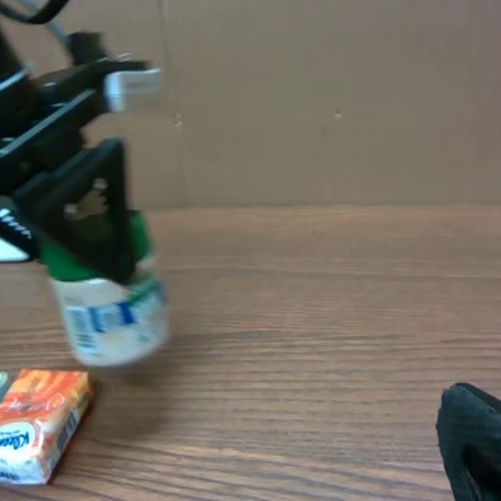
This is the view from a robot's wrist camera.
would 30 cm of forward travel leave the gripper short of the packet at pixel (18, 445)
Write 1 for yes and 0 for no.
0
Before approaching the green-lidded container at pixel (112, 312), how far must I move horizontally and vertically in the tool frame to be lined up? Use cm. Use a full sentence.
Aligning the claw with the green-lidded container at pixel (112, 312) in the gripper's frame takes 5.3 cm to the left and 8.9 cm down.
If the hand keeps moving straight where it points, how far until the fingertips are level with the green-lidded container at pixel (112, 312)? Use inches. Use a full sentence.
Along the tool axis, the green-lidded container at pixel (112, 312) sits beyond the tool tip by 6.4 in.
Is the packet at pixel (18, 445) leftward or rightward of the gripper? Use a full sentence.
To center on the packet at pixel (18, 445), the arm must translate left.
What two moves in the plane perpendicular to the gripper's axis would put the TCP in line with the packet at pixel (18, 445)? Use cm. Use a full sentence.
In gripper coordinates, pointing the fingers straight at the packet at pixel (18, 445) calls for a shift of 11.1 cm to the left and 16.7 cm down.
